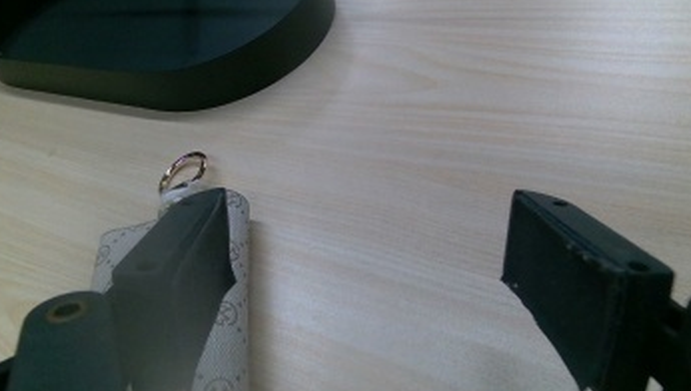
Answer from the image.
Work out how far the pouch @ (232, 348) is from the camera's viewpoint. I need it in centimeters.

About 13.6 centimeters.

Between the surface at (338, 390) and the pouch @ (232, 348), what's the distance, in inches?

Around 1.5 inches.

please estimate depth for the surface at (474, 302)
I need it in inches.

Roughly 5.9 inches from the viewpoint.

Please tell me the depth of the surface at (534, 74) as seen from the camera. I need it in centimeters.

That's 20.5 centimeters.

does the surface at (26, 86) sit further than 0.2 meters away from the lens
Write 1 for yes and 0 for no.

1

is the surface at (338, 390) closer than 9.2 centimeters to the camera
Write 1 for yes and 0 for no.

0

